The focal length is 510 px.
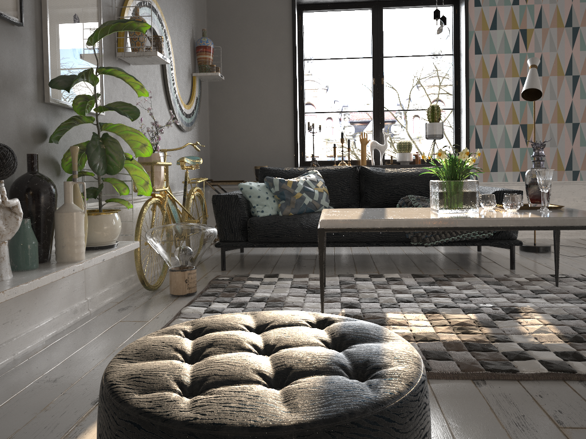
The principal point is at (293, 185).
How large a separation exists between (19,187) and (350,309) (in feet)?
5.44

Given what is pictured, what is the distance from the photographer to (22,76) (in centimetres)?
221

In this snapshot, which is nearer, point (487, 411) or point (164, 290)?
point (487, 411)

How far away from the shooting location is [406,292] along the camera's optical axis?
3.00 m

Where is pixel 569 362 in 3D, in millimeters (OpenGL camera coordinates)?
(1025, -660, -1879)

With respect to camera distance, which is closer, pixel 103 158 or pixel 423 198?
pixel 103 158

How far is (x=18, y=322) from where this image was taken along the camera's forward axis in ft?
7.03

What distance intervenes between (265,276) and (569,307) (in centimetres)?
185

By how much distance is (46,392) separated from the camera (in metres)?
1.76

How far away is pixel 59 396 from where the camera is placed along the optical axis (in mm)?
1726

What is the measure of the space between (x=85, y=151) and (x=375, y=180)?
256 centimetres

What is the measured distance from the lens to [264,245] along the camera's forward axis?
3.79 meters

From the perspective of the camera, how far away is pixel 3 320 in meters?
2.05

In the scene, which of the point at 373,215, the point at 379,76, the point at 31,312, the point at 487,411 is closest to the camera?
the point at 487,411

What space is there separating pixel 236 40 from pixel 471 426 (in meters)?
4.72

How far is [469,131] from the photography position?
5.30 meters

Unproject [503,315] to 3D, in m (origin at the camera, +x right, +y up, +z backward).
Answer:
(1.03, -0.64, -2.49)

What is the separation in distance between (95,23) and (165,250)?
135 cm

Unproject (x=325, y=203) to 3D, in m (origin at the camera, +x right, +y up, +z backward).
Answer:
(0.27, -0.15, -4.11)

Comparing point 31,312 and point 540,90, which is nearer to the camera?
point 31,312

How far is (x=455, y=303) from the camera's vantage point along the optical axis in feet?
8.95

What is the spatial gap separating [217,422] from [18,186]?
157 cm

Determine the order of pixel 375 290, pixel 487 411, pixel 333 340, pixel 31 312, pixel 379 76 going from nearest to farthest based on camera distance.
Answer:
pixel 333 340 → pixel 487 411 → pixel 31 312 → pixel 375 290 → pixel 379 76
